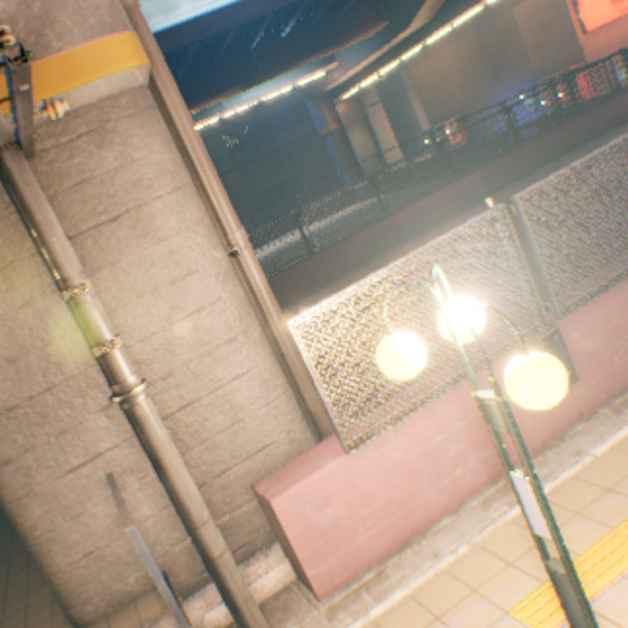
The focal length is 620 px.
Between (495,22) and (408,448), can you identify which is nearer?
(408,448)

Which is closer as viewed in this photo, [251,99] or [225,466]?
[225,466]

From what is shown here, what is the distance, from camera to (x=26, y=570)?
7513 mm

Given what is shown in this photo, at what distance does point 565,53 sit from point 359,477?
3190cm

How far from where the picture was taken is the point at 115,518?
579 centimetres

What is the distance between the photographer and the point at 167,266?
5949mm

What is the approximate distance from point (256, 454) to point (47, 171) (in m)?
3.45

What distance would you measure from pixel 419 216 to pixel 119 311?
1345 centimetres

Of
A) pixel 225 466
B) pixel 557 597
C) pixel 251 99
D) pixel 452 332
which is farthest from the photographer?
pixel 251 99

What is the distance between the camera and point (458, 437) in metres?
5.57

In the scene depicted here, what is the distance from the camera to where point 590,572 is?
438 cm

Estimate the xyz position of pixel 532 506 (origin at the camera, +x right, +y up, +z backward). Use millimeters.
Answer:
(1218, -1109, -3712)

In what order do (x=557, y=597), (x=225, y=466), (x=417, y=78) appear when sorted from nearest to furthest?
(x=557, y=597)
(x=225, y=466)
(x=417, y=78)

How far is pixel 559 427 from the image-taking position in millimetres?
6035

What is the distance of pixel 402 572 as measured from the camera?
16.6 feet

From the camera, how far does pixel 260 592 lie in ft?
17.5

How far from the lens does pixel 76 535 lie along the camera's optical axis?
18.5ft

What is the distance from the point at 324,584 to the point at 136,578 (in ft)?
6.70

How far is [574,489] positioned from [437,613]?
159 centimetres

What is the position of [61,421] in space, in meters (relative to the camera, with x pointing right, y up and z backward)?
(-2.39, -1.01, -5.56)

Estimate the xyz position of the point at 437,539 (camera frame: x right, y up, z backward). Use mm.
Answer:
(979, -1874, -5261)

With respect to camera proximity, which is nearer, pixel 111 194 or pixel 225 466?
pixel 111 194

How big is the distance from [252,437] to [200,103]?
2378 cm
